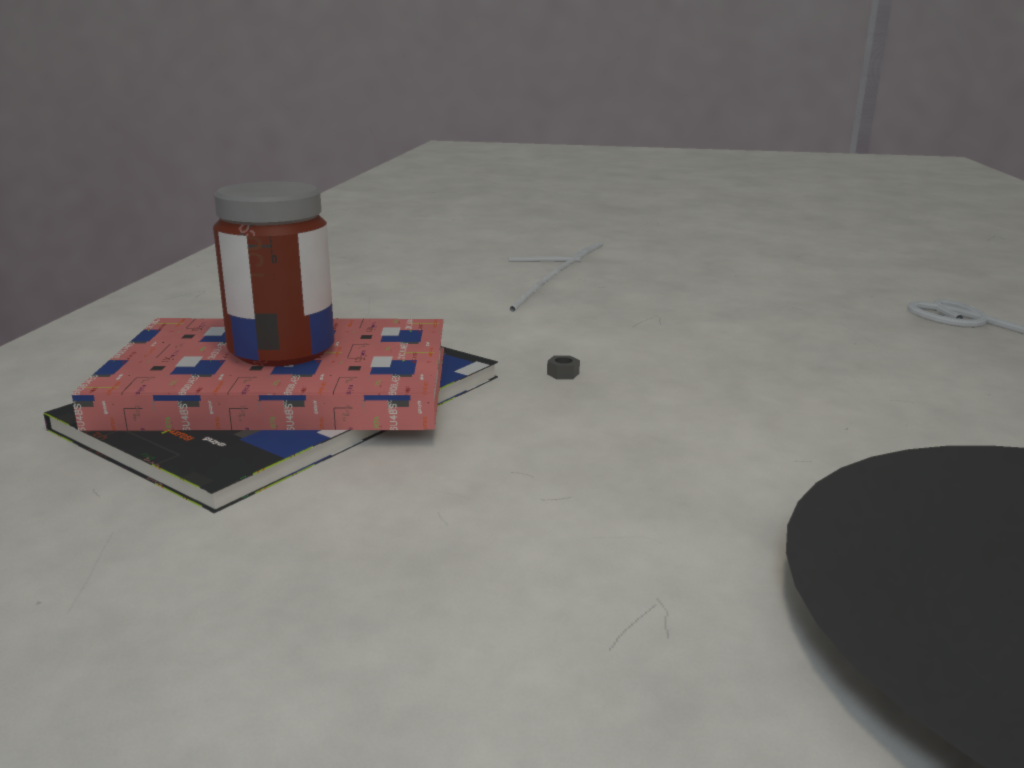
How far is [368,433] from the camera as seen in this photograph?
49.7cm

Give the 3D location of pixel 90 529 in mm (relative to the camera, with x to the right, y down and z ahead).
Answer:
(-194, 67, 403)

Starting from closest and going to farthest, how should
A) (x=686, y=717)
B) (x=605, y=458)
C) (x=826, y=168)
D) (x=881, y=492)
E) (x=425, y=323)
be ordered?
(x=686, y=717) < (x=881, y=492) < (x=605, y=458) < (x=425, y=323) < (x=826, y=168)

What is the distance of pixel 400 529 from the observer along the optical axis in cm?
40.7

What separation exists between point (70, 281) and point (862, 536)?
3.067 m

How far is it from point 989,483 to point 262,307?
0.388 m

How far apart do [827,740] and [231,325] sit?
371 millimetres

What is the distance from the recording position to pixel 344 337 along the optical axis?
1.828 ft

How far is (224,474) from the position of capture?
430 mm

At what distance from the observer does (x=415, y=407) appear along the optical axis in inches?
18.74

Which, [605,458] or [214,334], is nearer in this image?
[605,458]

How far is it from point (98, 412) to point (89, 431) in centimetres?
1.2

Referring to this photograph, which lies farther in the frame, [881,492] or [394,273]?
[394,273]

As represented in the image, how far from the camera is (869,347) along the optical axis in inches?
25.74

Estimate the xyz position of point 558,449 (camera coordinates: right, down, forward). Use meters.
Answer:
(0.026, 0.036, 0.487)

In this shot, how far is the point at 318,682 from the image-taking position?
0.311 m

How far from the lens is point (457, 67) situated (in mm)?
2795
